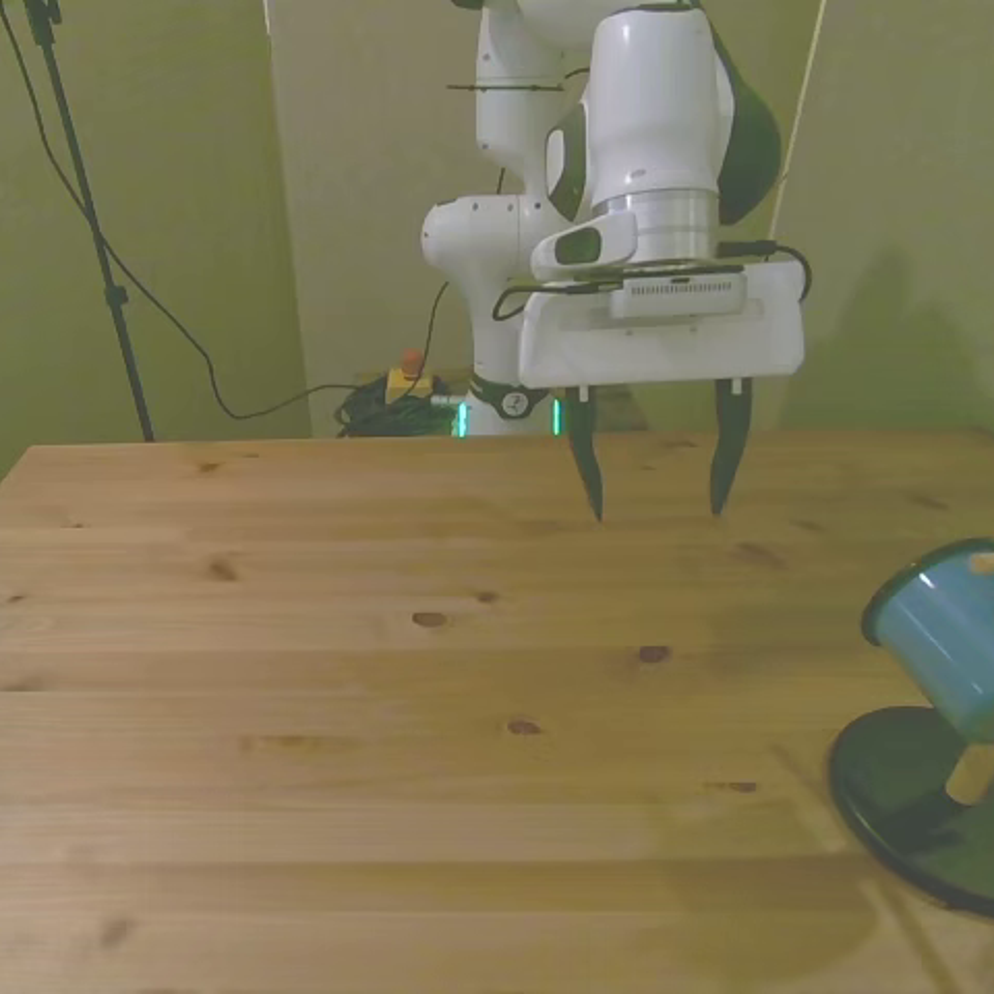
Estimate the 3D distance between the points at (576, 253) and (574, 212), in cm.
10.1
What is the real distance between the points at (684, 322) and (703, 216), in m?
0.071
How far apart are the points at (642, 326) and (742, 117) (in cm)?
19.8
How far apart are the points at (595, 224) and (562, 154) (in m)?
0.077
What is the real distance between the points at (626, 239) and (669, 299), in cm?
5.6
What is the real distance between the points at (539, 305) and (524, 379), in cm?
5.3
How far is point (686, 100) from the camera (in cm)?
53.9
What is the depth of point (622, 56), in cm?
54.8
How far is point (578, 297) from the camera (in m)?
0.580
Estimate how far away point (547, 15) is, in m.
0.739
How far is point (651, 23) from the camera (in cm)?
54.1
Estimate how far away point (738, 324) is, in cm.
57.7
